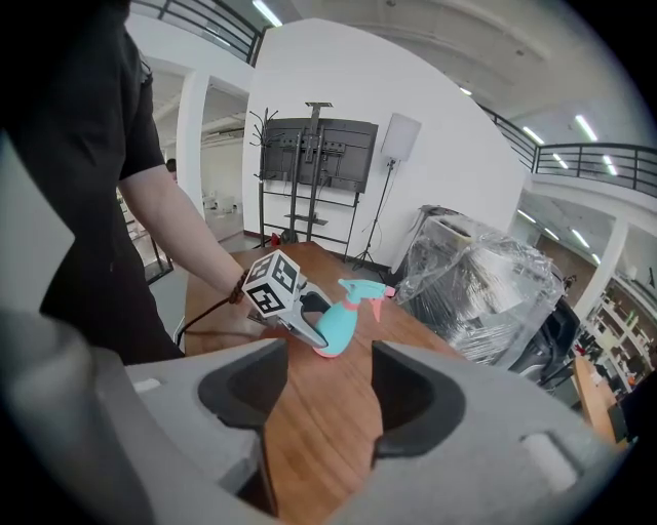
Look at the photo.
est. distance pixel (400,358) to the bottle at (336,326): 22.5 cm
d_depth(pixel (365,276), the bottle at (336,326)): 152.4 cm
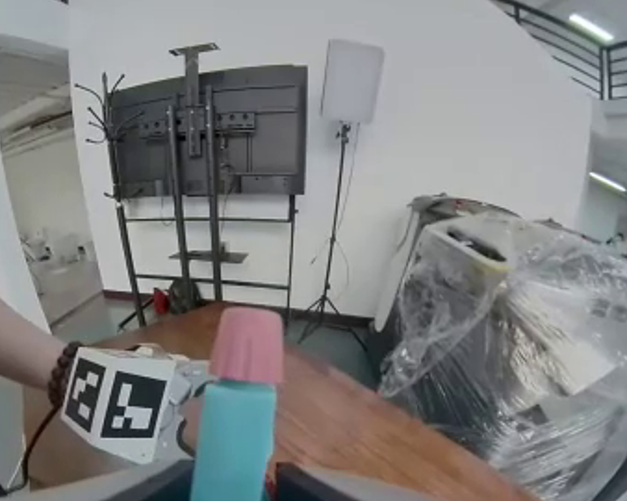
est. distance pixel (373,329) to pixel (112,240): 205.7 cm
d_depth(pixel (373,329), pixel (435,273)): 106.0 cm
